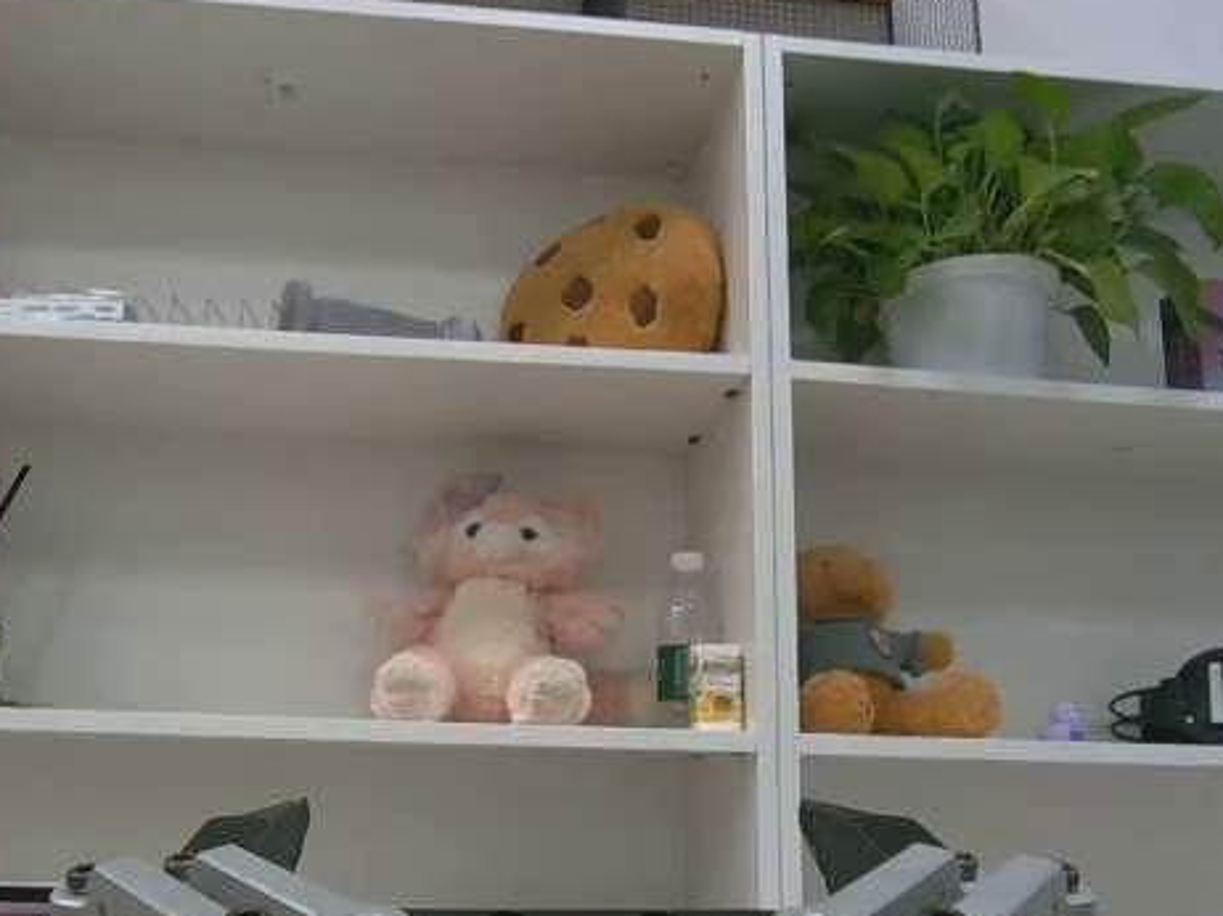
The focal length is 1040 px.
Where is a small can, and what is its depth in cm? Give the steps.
Location: (716, 665)
Edge pixels: (715, 643), (718, 728)
Size in the image = √((718 − 715)² + (728 − 643)²) = 85 px
True size ≈ 7.6 cm
Depth = focal length × true size / size in the image = 1040 × 7.6 / 85 = 93.0 cm
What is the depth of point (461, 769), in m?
1.10
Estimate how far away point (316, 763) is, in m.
1.09
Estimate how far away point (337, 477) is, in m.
1.15
